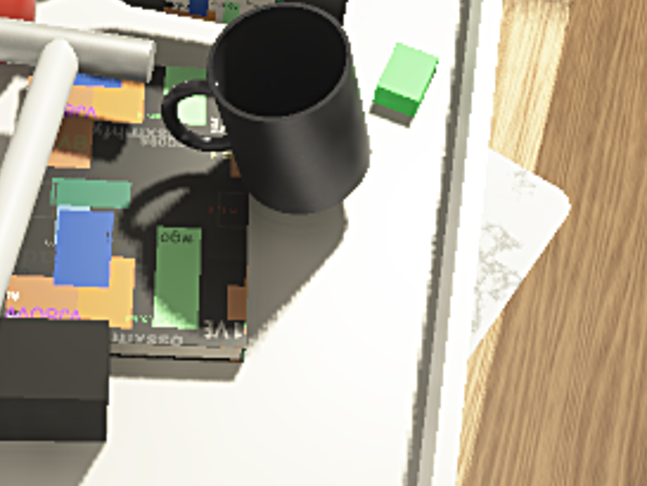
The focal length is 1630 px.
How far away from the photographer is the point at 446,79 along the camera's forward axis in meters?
1.132

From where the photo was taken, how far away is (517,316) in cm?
205.1

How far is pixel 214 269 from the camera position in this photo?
100.6 centimetres

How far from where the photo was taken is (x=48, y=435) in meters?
0.945

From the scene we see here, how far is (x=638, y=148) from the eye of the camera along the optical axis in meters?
2.217

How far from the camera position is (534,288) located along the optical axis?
207.6cm

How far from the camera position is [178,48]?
1.120 metres

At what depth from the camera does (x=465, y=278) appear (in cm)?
95.9
